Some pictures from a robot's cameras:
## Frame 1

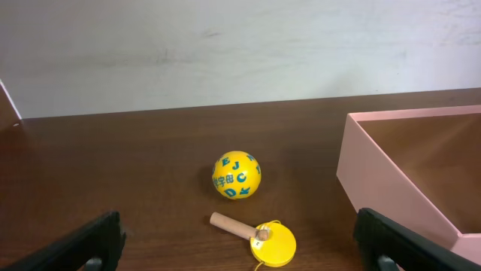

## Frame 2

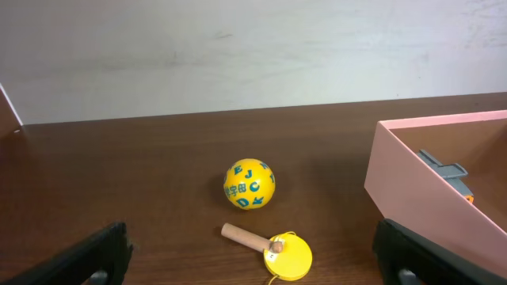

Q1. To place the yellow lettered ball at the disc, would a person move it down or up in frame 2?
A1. down

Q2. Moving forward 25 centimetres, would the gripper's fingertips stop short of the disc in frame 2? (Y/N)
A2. N

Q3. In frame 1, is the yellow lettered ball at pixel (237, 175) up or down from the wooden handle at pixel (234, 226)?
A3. up

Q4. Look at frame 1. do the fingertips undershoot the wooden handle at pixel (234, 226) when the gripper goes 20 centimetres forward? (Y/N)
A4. N

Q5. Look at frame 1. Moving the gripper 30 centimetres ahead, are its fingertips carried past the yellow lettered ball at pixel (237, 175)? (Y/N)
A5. Y

